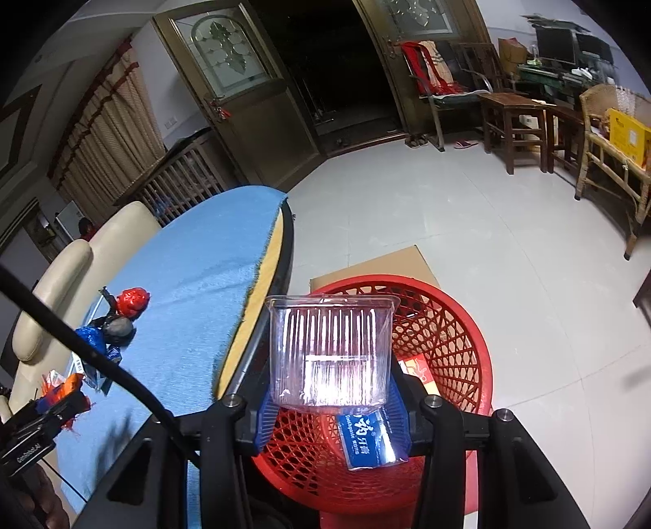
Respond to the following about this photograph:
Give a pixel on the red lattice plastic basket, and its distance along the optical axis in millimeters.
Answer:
[448, 338], 221 millimeters

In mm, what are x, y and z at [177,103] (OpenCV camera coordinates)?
(-1553, -1881, 1678)

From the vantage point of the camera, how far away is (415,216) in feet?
3.904

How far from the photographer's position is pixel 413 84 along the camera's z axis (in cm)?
156.9

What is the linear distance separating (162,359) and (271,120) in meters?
2.028

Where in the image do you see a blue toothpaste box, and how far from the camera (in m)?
[366,442], 0.228 m

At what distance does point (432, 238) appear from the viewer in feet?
3.423

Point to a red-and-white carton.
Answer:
(415, 372)

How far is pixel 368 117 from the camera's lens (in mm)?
2867

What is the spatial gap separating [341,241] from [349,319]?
1.197 m

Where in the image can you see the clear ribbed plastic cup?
(330, 354)

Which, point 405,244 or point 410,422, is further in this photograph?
point 405,244

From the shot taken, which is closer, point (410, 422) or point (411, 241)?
point (410, 422)

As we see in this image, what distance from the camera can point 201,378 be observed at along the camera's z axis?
19.8cm

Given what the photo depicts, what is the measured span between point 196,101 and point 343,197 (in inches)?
50.22

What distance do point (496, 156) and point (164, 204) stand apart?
2862mm

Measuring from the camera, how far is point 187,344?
23.9cm

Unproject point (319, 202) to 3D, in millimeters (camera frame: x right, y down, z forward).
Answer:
(-70, -586, 1662)

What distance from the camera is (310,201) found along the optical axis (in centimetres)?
172.4

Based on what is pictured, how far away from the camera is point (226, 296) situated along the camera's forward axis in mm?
267

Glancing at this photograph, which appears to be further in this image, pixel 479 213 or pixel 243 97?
pixel 243 97
